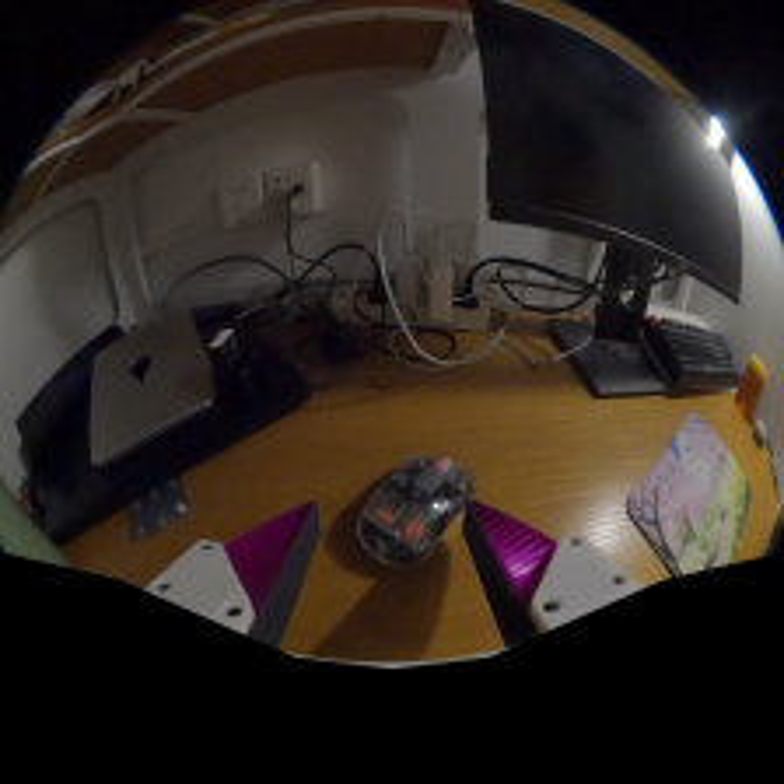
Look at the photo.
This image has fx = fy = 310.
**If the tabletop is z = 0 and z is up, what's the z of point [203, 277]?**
82 mm.

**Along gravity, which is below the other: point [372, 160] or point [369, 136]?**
Point [372, 160].

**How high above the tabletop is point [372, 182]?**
211 mm.

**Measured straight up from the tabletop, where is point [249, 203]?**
204 mm.

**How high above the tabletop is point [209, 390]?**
47 mm.

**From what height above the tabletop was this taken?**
209 mm.

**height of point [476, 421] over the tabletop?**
0 mm.

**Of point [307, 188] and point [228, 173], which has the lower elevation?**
Point [307, 188].

